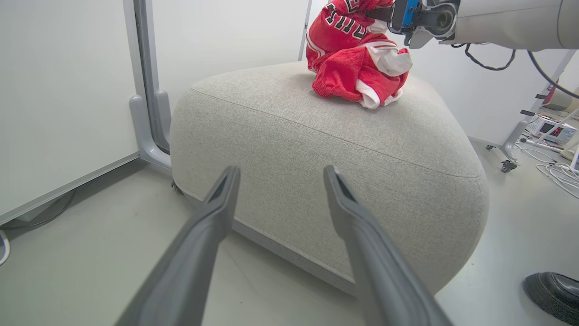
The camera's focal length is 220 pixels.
(1) closer one? the surface at (x=100, y=289) / the surface at (x=111, y=167)
Solution: Closer: the surface at (x=100, y=289)
(2) Which sits in front relative to the camera, the surface at (x=447, y=59) or the grey seat at (x=316, y=149)?
Solution: It's the grey seat at (x=316, y=149).
(3) Give me the range from the camera to the metal post at (x=144, y=91). Give it in millimeters.
Solution: It's roughly 616 mm from the lens.
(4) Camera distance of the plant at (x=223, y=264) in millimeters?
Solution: I can't spot any plant.
